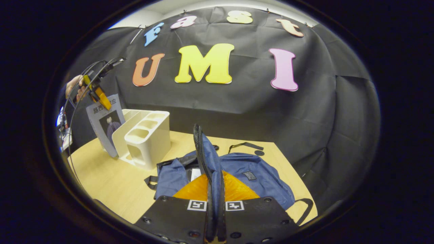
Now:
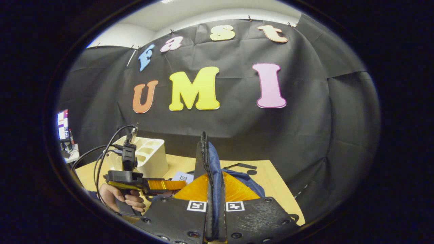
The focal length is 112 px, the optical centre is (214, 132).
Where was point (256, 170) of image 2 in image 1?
[263, 151]
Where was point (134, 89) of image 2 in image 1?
[136, 63]
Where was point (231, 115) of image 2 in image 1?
[243, 91]
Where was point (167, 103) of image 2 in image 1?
[173, 75]
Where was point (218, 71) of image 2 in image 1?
[234, 48]
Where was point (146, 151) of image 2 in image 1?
[148, 125]
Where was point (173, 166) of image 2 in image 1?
[176, 143]
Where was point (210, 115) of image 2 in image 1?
[220, 89]
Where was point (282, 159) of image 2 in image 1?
[286, 143]
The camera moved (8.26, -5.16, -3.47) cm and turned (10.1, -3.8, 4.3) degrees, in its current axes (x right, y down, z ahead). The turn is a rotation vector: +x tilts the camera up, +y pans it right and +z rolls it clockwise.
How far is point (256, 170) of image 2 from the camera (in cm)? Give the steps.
Match in image 1: (263, 151)
Lens distortion: too large to triangulate
Depth by eye ≈ 55.9 cm
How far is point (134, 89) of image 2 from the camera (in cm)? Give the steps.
Match in image 1: (136, 63)
Lens distortion: too large to triangulate
Depth by eye ≈ 73.1 cm
